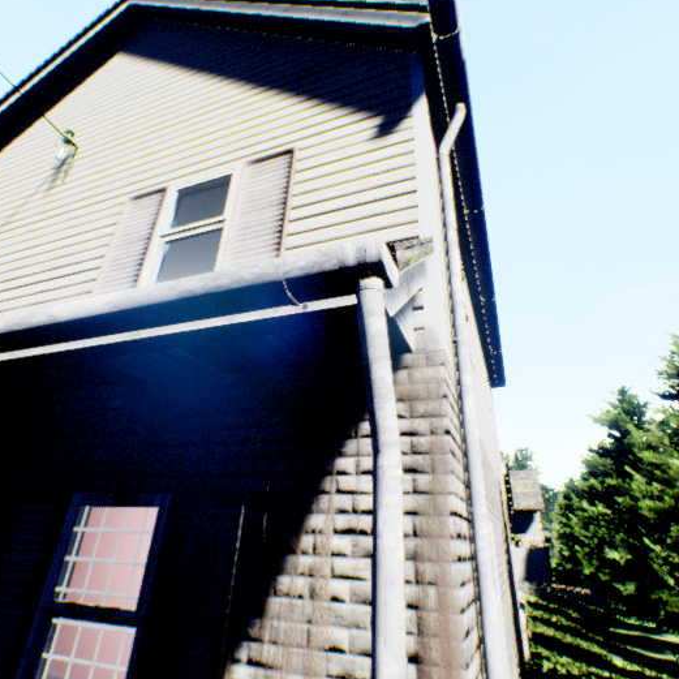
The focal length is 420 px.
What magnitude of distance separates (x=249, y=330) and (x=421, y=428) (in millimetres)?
1300

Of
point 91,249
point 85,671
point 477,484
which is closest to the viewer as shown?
point 477,484

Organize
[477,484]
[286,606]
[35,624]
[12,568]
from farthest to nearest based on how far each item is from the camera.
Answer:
[12,568] → [35,624] → [477,484] → [286,606]

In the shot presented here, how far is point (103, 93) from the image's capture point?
7.21 metres

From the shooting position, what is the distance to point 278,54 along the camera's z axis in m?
5.53

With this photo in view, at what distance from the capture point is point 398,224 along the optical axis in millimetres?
3506

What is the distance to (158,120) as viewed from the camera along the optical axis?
5981 mm

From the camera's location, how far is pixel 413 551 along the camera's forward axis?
8.03ft

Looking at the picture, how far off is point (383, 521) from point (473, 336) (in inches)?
240

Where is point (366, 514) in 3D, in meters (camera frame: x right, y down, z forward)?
(0.17, 1.08, 2.63)

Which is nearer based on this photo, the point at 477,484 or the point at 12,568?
the point at 477,484

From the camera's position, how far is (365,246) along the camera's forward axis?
5.41 feet

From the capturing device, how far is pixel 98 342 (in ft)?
8.08

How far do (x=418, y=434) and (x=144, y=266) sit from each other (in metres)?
3.52

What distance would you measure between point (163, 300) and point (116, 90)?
281 inches

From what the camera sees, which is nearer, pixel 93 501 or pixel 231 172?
pixel 93 501

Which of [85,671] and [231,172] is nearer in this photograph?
[231,172]

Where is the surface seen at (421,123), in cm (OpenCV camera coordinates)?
(79, -207, 390)

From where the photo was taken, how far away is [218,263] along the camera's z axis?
4.13 metres

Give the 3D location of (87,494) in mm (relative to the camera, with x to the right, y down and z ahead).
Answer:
(-2064, 1270, 3511)

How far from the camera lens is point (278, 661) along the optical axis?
2480 mm

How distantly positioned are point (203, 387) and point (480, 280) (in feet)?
19.4

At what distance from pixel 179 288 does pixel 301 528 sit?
173 cm
